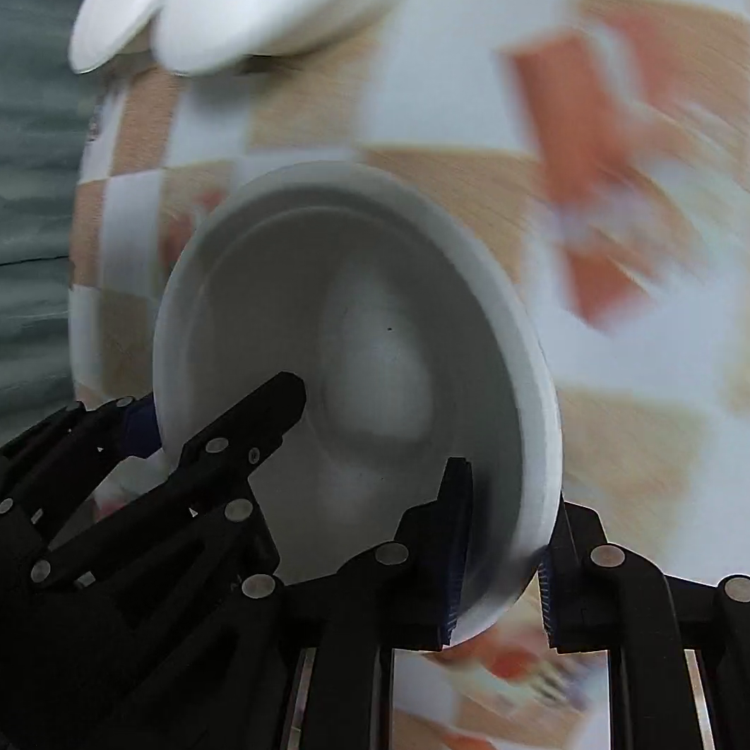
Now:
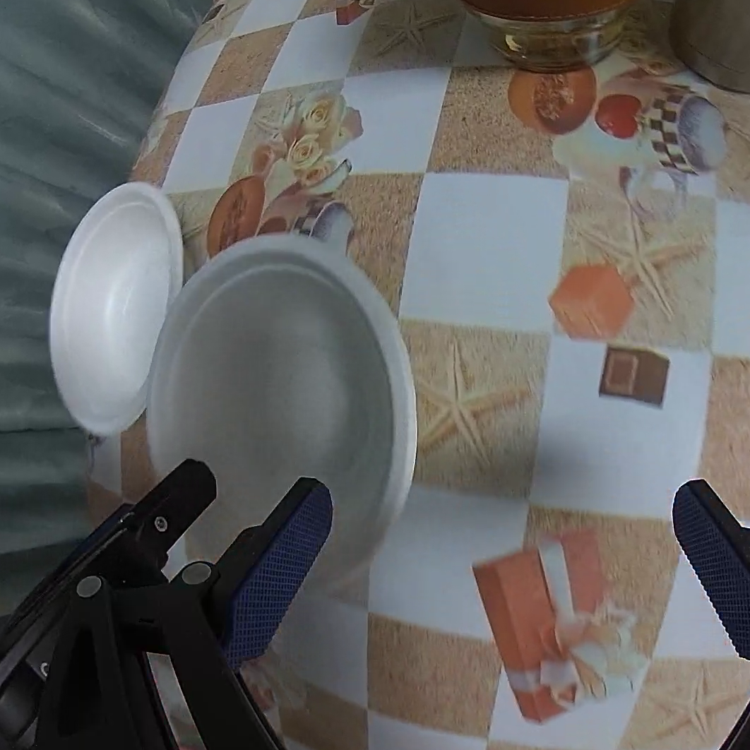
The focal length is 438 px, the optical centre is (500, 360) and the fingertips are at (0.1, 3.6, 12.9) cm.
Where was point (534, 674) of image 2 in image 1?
[595, 211]
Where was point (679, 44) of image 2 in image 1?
out of view
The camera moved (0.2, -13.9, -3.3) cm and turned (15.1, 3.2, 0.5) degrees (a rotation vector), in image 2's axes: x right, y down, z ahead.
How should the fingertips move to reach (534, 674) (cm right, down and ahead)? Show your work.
Same point in image 1: (595, 211)
Lens distortion: too large to triangulate
Estimated depth ≈ 14.8 cm
Right of the camera ≈ 1.5 cm
Down from the camera ≈ 13.1 cm
From the fingertips = (right, down, depth) - fingertips = (1.5, 13.1, 14.8) - (0.1, 3.6, 12.9) = (1.4, 9.5, 1.9) cm
Would the fingertips close on that exact spot? no
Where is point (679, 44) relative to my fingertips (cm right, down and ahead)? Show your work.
Same point in image 1: out of view, so can't triangulate
Estimated depth ≈ 15.1 cm
Right of the camera ≈ 8.3 cm
Down from the camera ≈ -14.6 cm
From the fingertips = (right, down, depth) - fingertips = (8.3, -14.6, 15.1) - (0.1, 3.6, 12.9) = (8.2, -18.2, 2.2) cm
Would the fingertips close on that exact spot? no
